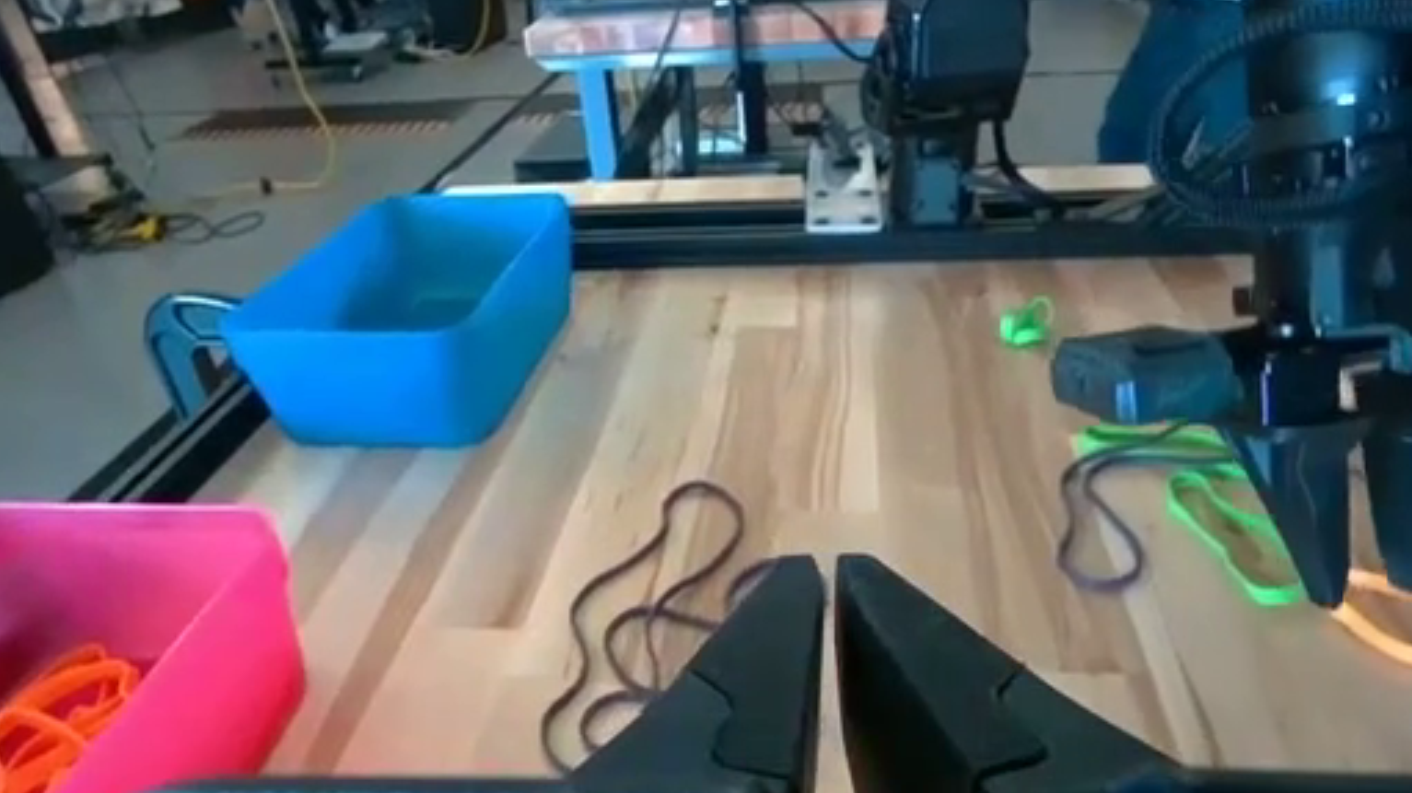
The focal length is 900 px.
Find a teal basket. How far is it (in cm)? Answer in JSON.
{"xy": [393, 338], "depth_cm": 39.6}
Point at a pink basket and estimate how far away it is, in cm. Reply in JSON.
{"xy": [17, 584], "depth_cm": 31.4}
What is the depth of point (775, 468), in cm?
40.7
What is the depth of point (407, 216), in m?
0.556
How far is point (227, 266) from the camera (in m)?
2.983
